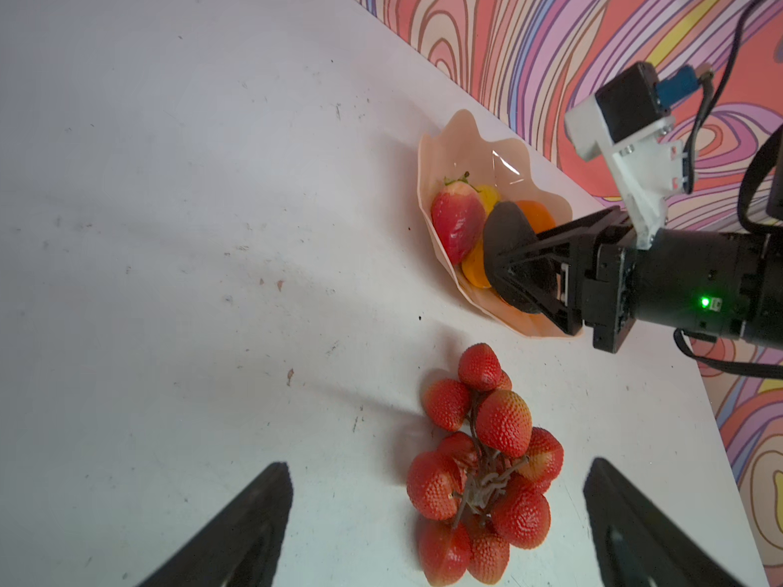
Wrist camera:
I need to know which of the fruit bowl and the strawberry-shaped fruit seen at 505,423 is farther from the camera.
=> It's the fruit bowl.
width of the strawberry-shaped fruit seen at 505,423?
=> About 3.7 cm, judging by the image.
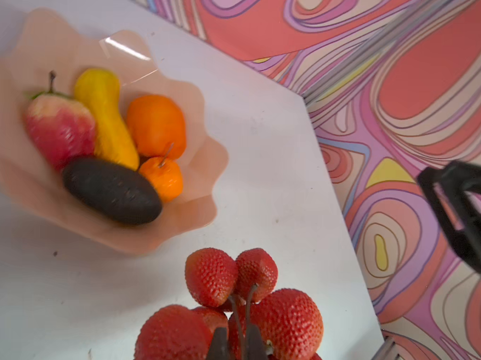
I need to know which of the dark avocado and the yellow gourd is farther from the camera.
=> It's the yellow gourd.
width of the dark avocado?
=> About 4.7 cm, judging by the image.
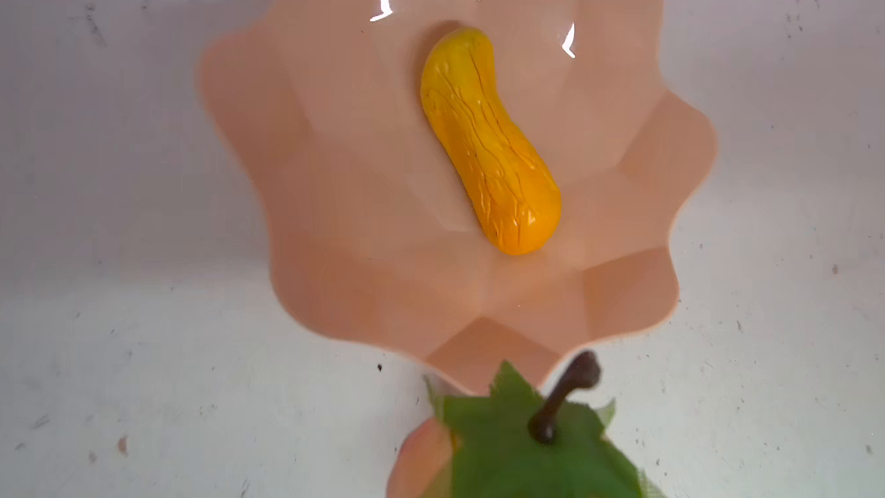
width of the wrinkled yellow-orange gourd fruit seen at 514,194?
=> About 4.1 cm, judging by the image.
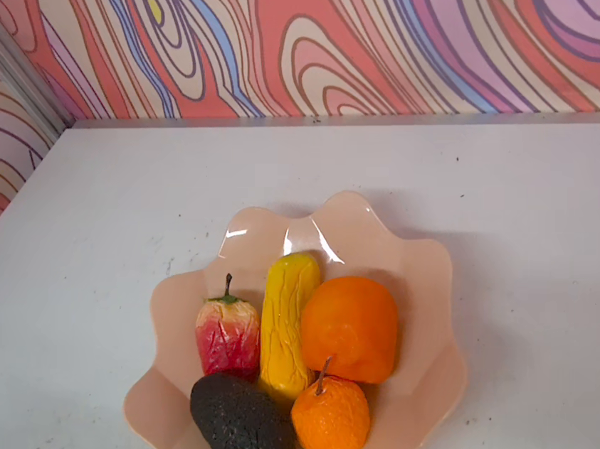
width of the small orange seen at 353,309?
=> About 6.8 cm, judging by the image.
